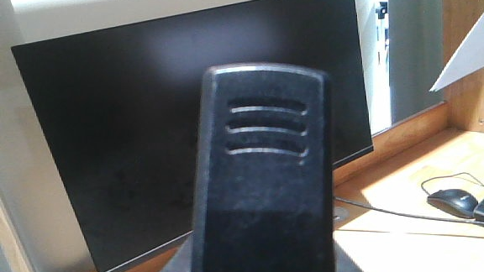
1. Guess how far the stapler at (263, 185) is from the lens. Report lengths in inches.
3.8
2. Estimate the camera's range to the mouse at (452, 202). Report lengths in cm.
80.0
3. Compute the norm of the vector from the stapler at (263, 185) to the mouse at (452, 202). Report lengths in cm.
79.8
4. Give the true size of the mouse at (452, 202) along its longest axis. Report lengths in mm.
91
